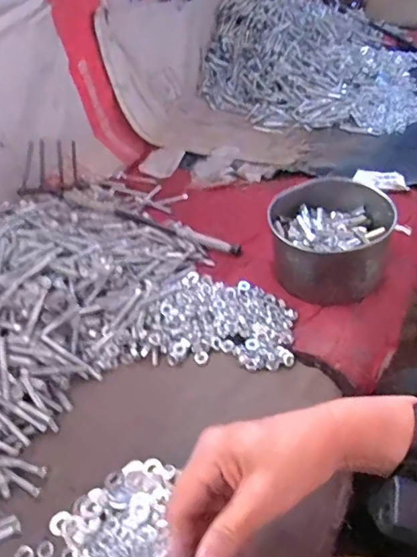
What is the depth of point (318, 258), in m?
0.527
